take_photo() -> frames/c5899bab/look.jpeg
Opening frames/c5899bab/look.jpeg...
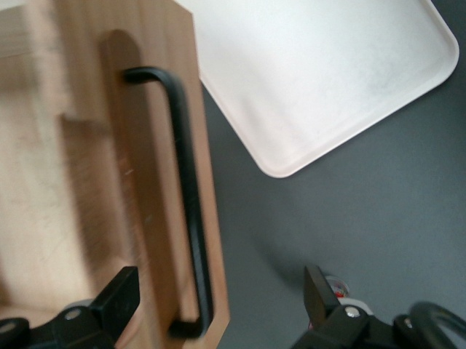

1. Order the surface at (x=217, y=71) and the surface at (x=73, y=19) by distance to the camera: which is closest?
surface at (x=73, y=19)
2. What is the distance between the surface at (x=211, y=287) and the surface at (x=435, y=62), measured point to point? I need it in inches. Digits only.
13.6
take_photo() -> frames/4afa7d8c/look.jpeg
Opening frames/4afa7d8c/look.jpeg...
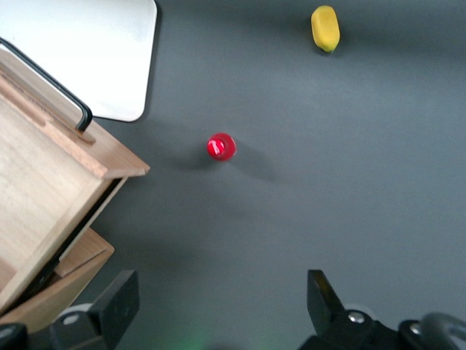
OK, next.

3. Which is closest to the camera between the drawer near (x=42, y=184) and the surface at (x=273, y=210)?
drawer near (x=42, y=184)
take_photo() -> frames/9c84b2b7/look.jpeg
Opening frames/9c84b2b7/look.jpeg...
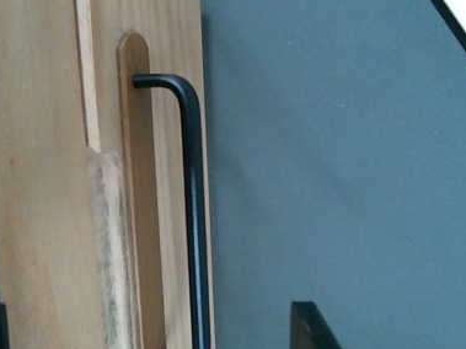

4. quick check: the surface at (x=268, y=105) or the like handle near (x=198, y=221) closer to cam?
like handle near (x=198, y=221)
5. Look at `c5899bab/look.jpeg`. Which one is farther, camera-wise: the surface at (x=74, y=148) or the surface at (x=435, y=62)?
surface at (x=435, y=62)
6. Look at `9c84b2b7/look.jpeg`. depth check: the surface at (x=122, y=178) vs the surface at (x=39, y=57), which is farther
surface at (x=122, y=178)
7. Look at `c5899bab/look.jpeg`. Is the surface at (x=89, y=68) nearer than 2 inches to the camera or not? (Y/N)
N
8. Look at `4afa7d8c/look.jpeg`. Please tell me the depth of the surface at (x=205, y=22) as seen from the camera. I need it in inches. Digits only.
24.0
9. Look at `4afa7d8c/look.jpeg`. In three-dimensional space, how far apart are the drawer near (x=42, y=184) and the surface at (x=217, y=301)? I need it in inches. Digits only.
17.9
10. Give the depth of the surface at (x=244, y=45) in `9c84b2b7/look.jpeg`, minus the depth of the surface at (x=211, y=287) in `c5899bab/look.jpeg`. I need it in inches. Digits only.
6.7
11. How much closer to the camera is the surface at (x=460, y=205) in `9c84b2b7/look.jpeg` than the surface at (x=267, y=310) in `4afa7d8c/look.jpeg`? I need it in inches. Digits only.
13.4
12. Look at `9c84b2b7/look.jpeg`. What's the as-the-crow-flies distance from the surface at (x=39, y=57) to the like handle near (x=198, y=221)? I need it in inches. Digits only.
4.5
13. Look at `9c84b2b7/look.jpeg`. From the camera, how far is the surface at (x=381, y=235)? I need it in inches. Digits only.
14.0
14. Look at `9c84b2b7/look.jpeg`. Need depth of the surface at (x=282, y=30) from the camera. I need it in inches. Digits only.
13.4
